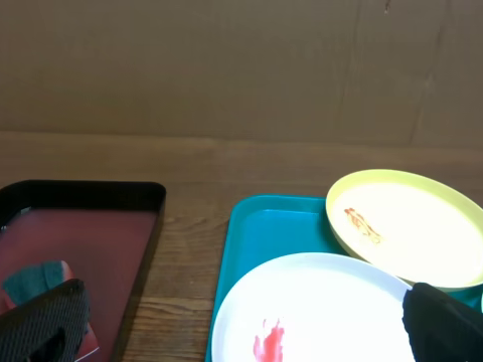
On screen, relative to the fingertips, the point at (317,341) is lower.
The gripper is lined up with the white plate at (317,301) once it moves 6.2 centimeters to the right and 15.0 centimeters down.
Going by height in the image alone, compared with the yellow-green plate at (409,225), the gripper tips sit lower.
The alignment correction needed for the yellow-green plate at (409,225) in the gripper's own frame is 19.2 centimeters to the right and 14.4 centimeters down.
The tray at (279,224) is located 30.2 centimeters from the end effector's fingertips.
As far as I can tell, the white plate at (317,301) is 29.0 centimeters from the camera.
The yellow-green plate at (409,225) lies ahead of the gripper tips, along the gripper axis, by 25.4 centimeters.
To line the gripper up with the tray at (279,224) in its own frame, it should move 3.8 centimeters to the right and 14.7 centimeters down.
